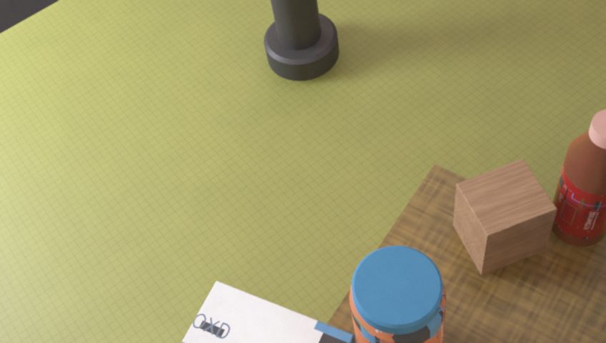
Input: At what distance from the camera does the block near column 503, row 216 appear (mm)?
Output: I'd estimate 631 mm.
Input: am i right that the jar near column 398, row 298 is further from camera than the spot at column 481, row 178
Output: Nope.
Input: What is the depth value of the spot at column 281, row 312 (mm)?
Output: The depth is 606 mm.
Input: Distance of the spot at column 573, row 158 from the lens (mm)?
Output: Roughly 612 mm.
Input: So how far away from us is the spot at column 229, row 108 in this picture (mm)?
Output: 834 mm.
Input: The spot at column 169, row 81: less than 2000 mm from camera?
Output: Yep.
